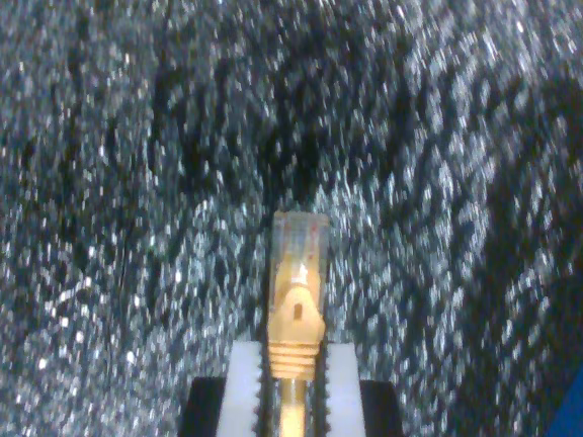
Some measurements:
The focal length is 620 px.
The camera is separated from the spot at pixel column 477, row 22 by 20.4 centimeters.
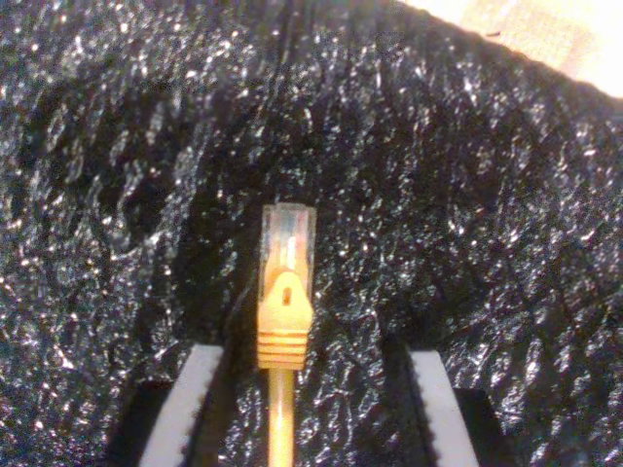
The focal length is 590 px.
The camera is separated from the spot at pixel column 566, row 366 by 16.1 centimeters.
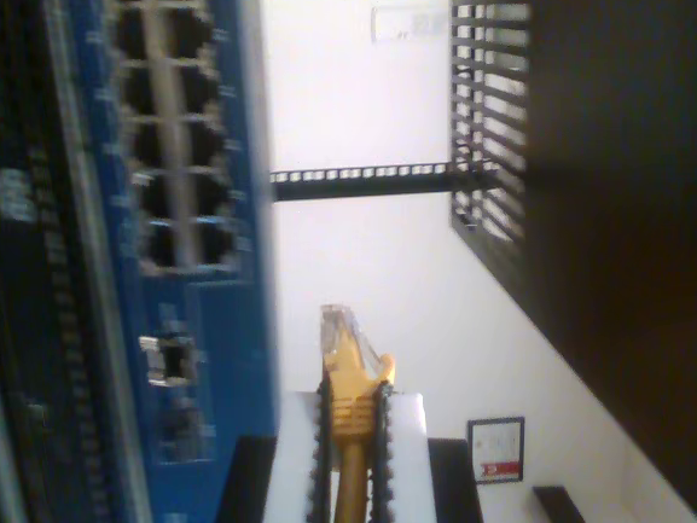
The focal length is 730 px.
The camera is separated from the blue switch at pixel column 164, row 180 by 20.3 centimeters.
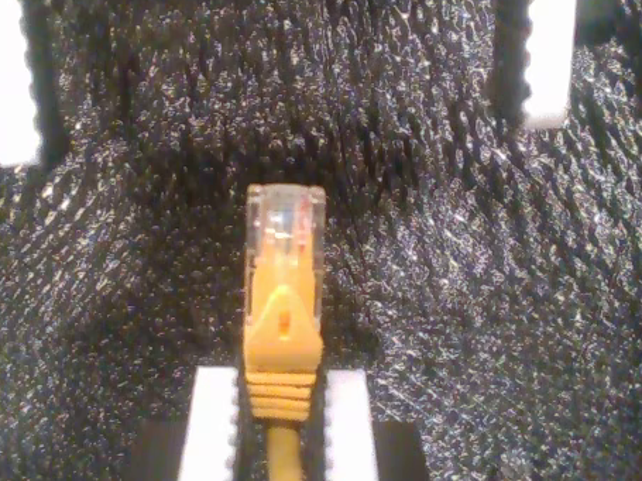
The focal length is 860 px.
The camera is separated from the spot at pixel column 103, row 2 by 39.2 centimeters.
